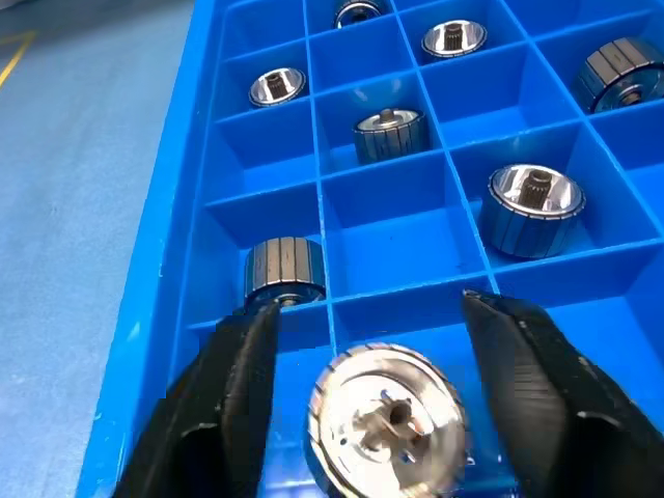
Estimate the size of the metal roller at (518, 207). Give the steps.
Actual size ≈ 3.3 cm
Endpoints: (486, 196), (574, 226)
Apparent size = √((574 - 486)² + (226 - 196)²) = 93 px
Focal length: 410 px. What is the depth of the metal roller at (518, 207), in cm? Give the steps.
Depth = focal length · actual size / apparent size = 410 · 3.3 / 93 = 14.5 cm
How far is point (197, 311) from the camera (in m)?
0.145
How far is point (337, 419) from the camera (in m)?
0.104
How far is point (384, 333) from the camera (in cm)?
15.3
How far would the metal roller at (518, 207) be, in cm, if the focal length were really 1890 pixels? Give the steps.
Depth = focal length · actual size / apparent size = 1890 · 3.3 / 93 = 67.1 cm
